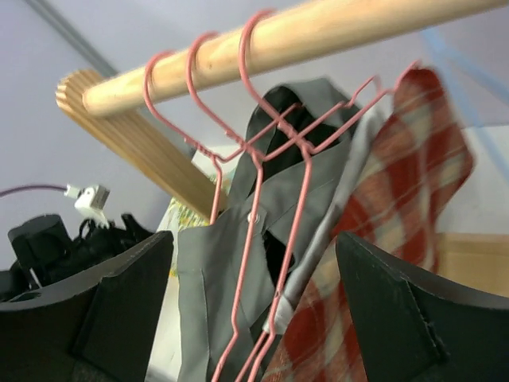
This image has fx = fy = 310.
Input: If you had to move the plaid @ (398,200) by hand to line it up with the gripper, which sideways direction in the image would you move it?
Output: Left.
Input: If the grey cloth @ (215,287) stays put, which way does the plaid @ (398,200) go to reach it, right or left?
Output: Left.
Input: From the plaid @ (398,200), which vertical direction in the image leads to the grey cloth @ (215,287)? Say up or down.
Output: Down.
